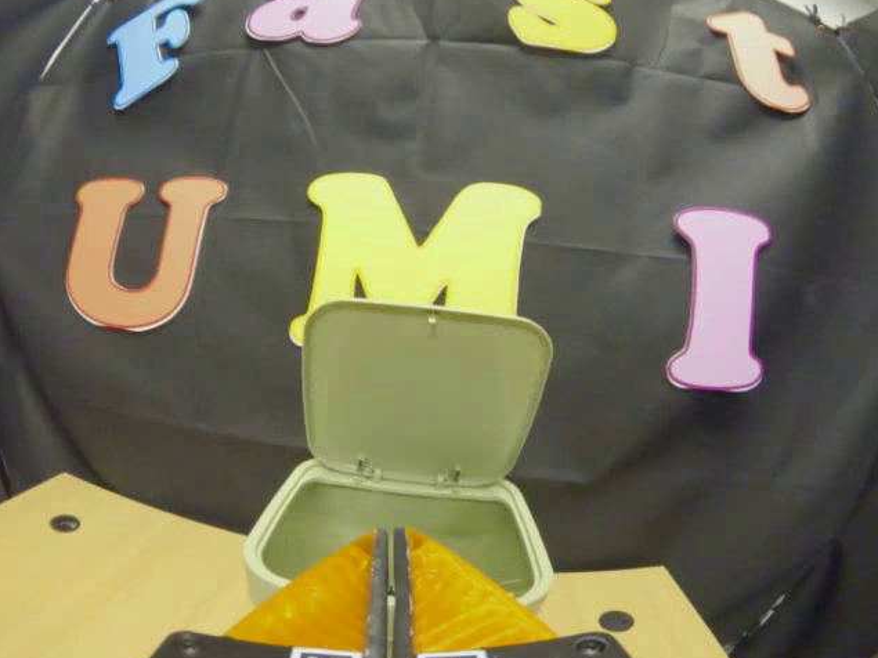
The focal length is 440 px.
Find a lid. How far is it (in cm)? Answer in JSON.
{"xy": [422, 375], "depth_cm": 36.6}
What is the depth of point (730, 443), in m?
0.52
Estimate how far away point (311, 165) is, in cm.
61.8
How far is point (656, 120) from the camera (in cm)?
51.2
